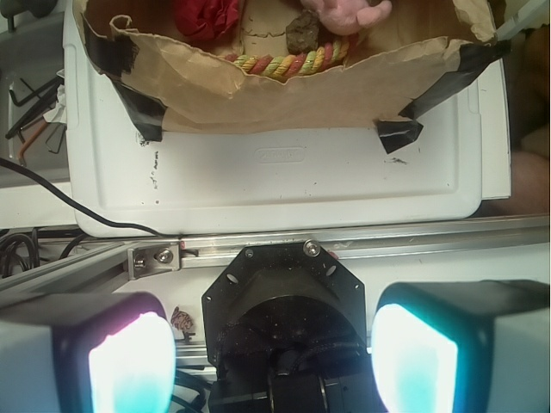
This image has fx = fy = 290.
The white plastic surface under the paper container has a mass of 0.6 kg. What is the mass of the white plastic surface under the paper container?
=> The white plastic surface has a mass of 0.6 kg.
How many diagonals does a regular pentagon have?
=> A regular pentagon has five diagonals.
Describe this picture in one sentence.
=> A robot's gripper with two glowing fingertips faces a white plastic surface, on which sits a brown paper container holding a few objects.
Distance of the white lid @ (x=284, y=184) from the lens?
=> 29.4 centimetres.
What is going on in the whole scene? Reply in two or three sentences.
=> Two brightly lit gripper fingers are in the foreground, with a black mount and metal rails between and behind them. Beyond the rails, a brown paper container patched with black tape rests on a white plastic surface and holds a colourful rope, something red and something pink. Cables and a few tools lie off to the left.
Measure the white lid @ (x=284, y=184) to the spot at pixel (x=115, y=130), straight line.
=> 18.9 centimetres.
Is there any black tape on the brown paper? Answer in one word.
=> Yes
